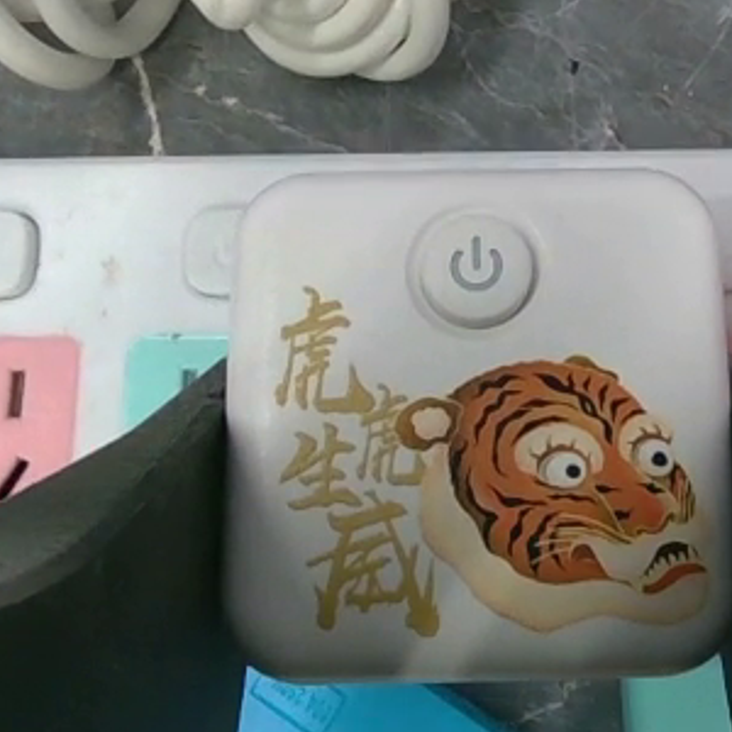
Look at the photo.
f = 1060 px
Starting from the middle of the photo, should the arm slide left or right to touch the tiger cube plug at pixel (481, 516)?
(a) left (b) right
-> (b) right
Which way should the tiger cube plug slide to reach the farther side edge of the photo, right or left?
(a) left (b) right
-> (a) left
